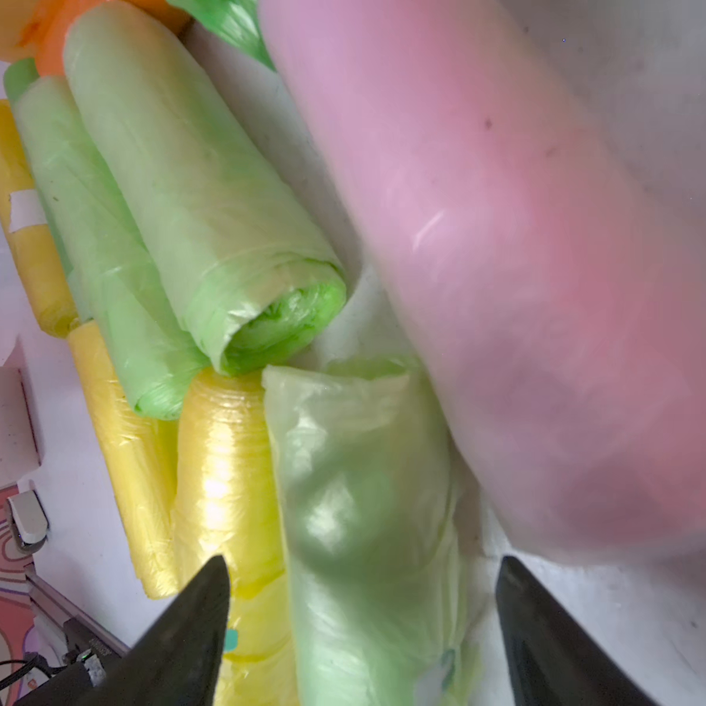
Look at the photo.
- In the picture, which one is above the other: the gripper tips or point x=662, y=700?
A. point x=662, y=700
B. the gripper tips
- B
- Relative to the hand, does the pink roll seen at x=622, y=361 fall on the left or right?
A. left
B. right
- B
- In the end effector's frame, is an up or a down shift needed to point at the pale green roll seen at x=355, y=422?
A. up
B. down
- A
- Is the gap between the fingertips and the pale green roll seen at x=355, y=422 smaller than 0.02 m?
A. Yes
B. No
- B
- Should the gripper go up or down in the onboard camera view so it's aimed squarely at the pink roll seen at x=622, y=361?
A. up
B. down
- A
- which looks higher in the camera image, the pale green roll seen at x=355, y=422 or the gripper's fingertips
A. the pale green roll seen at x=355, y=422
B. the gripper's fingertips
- A
